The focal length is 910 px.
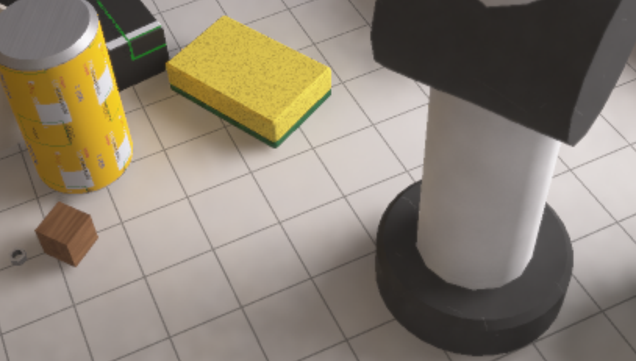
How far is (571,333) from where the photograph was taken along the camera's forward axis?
51.9 centimetres

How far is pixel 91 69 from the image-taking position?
1.689ft

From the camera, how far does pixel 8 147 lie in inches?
24.13

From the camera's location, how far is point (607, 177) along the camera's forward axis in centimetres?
58.5

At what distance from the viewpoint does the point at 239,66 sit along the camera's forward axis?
2.030 feet

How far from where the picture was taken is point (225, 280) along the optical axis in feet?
1.785

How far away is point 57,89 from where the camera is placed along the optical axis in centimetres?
50.7

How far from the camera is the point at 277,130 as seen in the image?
1.947 ft
